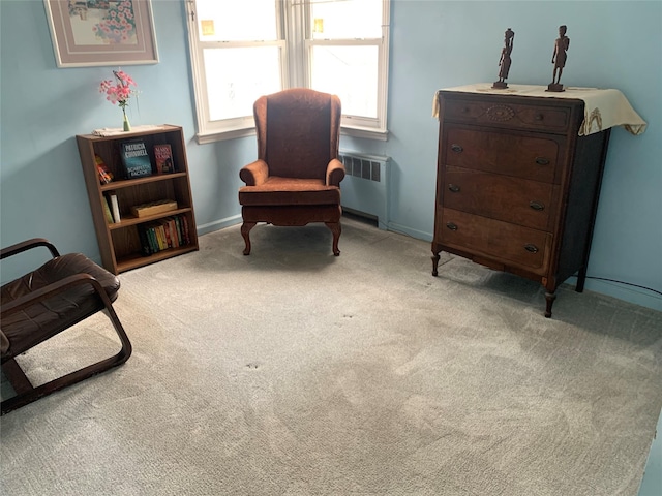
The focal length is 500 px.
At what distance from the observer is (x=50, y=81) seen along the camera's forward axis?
9.97 ft

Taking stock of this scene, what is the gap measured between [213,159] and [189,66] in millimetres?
711

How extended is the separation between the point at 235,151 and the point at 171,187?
0.65 metres

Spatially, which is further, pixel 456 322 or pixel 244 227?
pixel 244 227

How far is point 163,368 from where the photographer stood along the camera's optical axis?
92.9 inches

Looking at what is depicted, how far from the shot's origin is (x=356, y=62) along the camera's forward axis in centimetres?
397

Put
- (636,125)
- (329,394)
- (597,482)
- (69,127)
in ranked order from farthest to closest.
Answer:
1. (69,127)
2. (636,125)
3. (329,394)
4. (597,482)

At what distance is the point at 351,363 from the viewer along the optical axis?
7.73ft

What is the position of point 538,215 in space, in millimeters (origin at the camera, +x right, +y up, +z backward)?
(1086, 171, -2613)

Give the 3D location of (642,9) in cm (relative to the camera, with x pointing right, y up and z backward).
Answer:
(153, 117, -245)

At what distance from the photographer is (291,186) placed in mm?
3500

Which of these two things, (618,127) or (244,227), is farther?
(244,227)

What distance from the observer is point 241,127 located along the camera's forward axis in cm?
407

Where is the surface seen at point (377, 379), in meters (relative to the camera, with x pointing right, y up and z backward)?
(0.21, -0.59, -2.24)

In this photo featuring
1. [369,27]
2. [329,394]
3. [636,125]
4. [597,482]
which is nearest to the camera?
[597,482]

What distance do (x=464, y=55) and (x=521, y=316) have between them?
170 cm

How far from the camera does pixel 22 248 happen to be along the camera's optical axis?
8.27 ft

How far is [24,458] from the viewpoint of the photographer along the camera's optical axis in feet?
6.11

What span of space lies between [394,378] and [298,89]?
100 inches

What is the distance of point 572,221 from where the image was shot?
8.60ft

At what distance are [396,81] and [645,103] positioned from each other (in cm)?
166

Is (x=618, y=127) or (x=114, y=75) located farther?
(x=114, y=75)

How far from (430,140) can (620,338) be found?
70.4 inches
